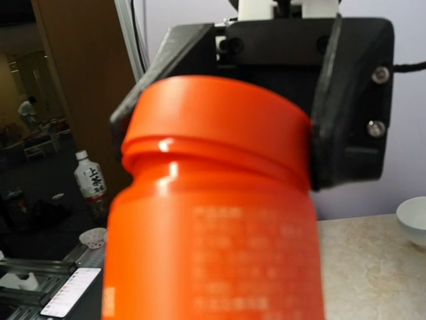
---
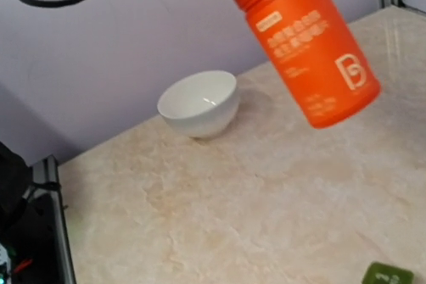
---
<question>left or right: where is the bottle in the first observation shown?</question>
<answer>Left</answer>
